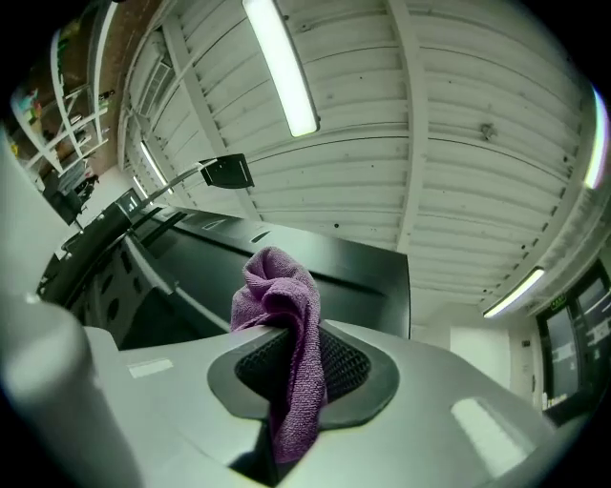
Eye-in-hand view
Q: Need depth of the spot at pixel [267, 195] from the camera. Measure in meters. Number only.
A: 1.891
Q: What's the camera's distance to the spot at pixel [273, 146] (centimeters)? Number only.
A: 134.0
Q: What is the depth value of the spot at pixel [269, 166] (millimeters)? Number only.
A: 1538
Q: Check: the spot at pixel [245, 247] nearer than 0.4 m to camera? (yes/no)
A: Yes
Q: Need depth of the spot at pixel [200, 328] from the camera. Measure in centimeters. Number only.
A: 14.7
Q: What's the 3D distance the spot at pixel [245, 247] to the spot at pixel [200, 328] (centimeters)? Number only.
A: 15.3
